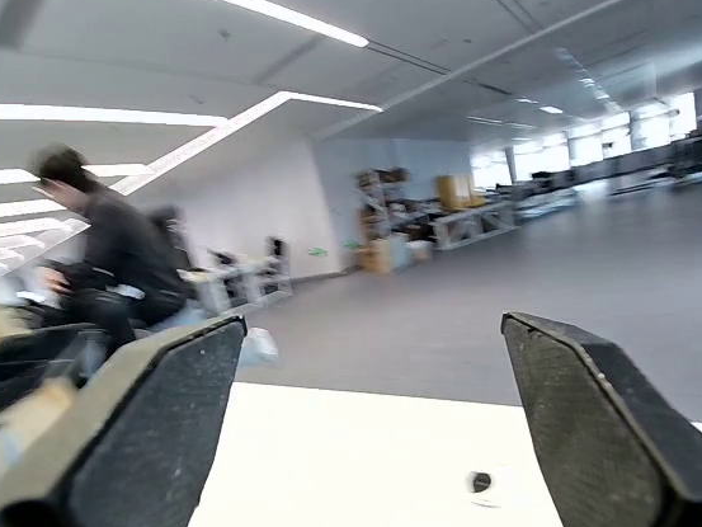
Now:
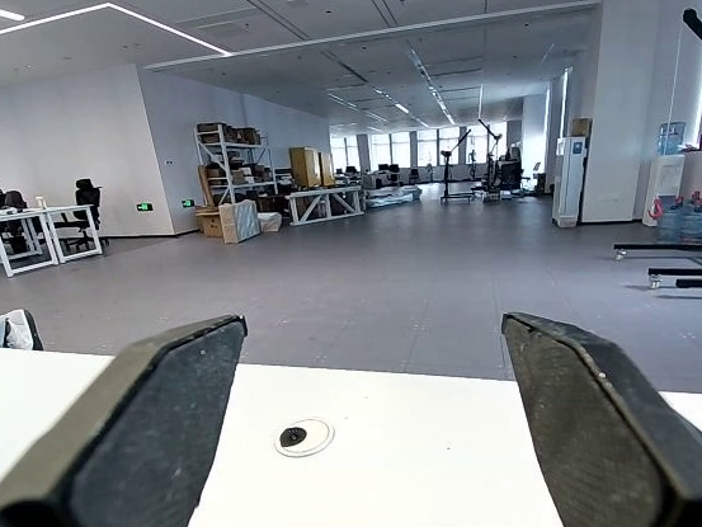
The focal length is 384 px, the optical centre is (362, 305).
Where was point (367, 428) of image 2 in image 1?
hidden
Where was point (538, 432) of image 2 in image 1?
on the gripper
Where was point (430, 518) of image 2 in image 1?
out of view
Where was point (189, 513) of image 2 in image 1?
on the gripper
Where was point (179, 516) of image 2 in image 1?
on the gripper
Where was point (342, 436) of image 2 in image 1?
hidden
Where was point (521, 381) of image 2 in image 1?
on the gripper
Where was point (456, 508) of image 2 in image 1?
out of view
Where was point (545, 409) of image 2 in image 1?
on the gripper
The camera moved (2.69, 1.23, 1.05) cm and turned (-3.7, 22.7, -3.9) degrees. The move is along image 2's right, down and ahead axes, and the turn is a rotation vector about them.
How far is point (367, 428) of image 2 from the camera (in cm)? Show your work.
Same point in image 1: hidden, so can't triangulate
Depth ≈ 38.9 cm
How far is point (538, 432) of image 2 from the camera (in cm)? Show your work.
Same point in image 1: it moves with the camera, so can't triangulate
Depth ≈ 8.5 cm
